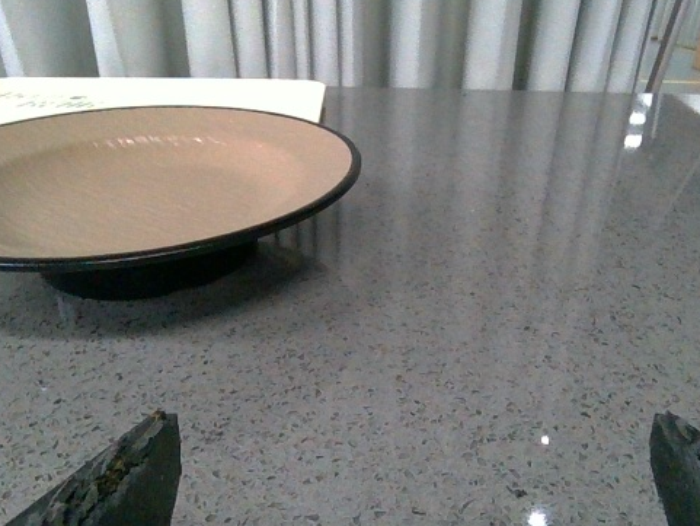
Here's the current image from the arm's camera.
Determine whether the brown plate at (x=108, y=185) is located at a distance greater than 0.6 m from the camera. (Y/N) N
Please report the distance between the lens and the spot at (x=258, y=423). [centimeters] Around 19.3 cm.
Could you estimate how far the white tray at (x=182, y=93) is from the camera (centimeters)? It's roughly 63.6 cm from the lens.
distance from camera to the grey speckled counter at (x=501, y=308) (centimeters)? Approximately 26.5 cm.
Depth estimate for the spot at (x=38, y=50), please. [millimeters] Approximately 721 mm.
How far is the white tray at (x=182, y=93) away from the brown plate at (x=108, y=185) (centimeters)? They're about 33.0 cm apart.
